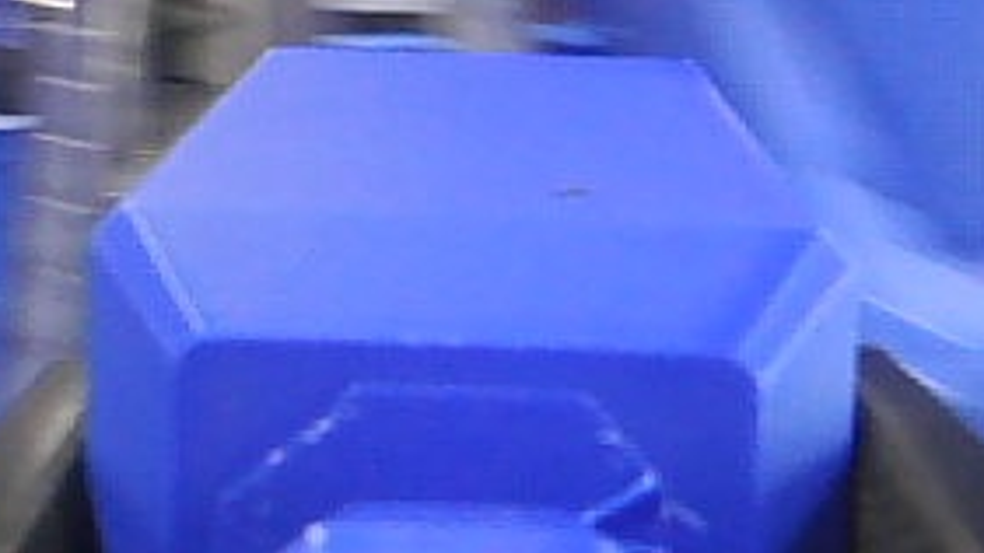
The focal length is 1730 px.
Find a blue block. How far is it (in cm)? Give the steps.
Position in the image: (474, 337)
Edge pixels: (96, 486), (838, 512)
Size in the image = √((838 - 96)² + (512 - 486)²) = 742 px
True size ≈ 4.3 cm
Depth = focal length × true size / size in the image = 1730 × 4.3 / 742 = 10.0 cm
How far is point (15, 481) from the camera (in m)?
0.101
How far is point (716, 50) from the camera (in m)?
0.429
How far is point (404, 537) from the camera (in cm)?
9.0
